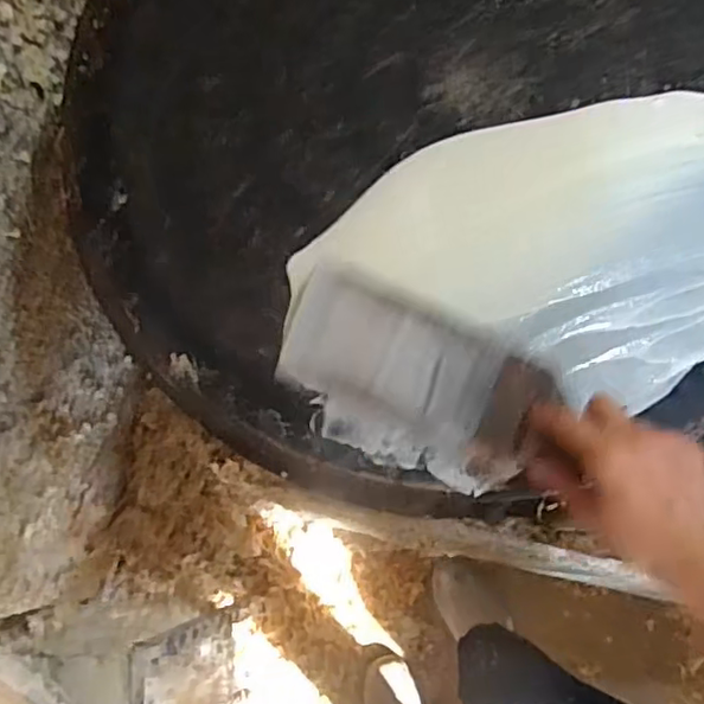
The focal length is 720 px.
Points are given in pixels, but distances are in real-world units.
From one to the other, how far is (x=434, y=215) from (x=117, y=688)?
542 millimetres

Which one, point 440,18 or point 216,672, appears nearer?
point 440,18

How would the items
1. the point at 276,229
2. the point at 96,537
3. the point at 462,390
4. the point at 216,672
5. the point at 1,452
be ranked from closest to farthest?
the point at 462,390, the point at 276,229, the point at 1,452, the point at 216,672, the point at 96,537

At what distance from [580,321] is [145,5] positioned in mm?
427

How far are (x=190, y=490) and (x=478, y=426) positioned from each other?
2.549 ft

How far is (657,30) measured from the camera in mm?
573

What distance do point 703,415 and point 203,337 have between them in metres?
0.373

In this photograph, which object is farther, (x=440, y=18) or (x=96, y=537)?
(x=96, y=537)

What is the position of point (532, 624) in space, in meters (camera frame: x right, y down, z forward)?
(0.306, 0.460, 1.174)

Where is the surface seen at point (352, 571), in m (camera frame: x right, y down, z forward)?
(0.003, 0.366, 1.184)

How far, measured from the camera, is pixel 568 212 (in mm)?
554

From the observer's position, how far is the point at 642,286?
0.531 metres

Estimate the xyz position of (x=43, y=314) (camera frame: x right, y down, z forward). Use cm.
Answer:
(-37.7, -4.3, 93.6)

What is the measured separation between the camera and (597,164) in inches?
21.96

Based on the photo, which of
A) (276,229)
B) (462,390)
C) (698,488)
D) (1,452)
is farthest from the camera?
(1,452)

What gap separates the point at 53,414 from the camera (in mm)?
971

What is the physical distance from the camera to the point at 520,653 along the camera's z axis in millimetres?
1007

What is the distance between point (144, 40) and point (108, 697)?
0.592 metres

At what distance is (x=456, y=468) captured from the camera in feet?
1.684

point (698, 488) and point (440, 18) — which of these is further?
point (440, 18)

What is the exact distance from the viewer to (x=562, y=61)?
57.3cm

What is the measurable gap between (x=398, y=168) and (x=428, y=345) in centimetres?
14.4

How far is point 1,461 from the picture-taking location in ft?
2.838
